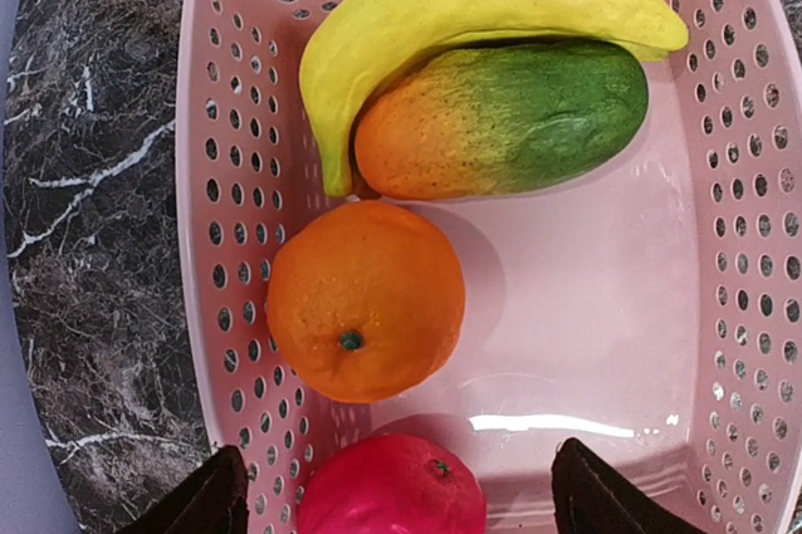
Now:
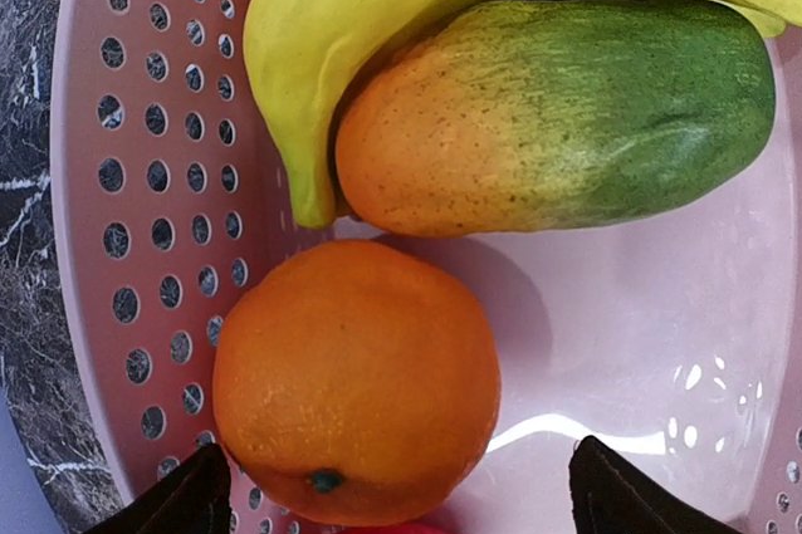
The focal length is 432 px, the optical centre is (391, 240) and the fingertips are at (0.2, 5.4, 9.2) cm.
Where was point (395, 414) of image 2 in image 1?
[397, 286]
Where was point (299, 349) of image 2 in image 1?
[336, 251]
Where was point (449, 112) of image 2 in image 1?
[426, 115]
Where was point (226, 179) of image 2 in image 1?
[273, 167]
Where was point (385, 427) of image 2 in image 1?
[391, 295]
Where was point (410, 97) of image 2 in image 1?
[403, 108]
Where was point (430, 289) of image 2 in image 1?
[417, 224]
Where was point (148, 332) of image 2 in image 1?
[227, 255]
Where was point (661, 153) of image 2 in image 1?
[554, 134]
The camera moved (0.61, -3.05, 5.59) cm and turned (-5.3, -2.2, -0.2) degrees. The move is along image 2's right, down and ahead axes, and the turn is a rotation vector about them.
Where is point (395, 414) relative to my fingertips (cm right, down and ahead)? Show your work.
In image 1: (397, 286)
Lens distortion: small
Without the rotation = (397, 286) rotated by (5.3, 2.2, 0.2) degrees = (413, 246)
Disparity in y = 246 − 414 = -168 px
Pixels from centre = 246 − 240 = 6 px
Depth = (focal length × move down − pixels from centre × move ahead) / disparity = (432 × (-3.05) − 6 × 5.59) / (-168) = (-1317.6 − 33.54) / (-168) = -1351.14 / (-168) = 8.0 cm
Right of the camera ≈ 0.1 cm
Down from the camera ≈ 3.4 cm
Offset = (right, down, depth) − fingertips = (0.1, 3.4, 8.0) − (0.2, 5.4, 9.2) = (-0.1, -2.0, -1.2) cm
Between the fingers? no
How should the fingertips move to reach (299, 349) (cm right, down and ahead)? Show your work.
In image 1: (336, 251)
Lens distortion: small
Without the rotation = (336, 251) rotated by (5.3, 2.2, 0.2) degrees = (353, 211)
Disparity in y = 211 − 349 = -138 px
Pixels from centre = 211 − 240 = -29 px
Depth = (focal length × move down − pixels from centre × move ahead) / disparity = (432 × (-3.05) − (-29) × 5.59) / (-138) = (-1317.6 − (-162.11)) / (-138) = -1155.49 / (-138) = 8.4 cm
Right of the camera = (x − centre x) × depth / focal length = (299 − 391) × 8.4 / 432 = -1.8 cm
Down from the camera = (y − centre y) × depth / focal length = (349 − 240) × 8.4 / 432 = 2.1 cm
Offset = (right, down, depth) − fingertips = (-1.8, 2.1, 8.4) − (0.2, 5.4, 9.2) = (-2.0, -3.3, -0.8) cm
Between the fingers? no
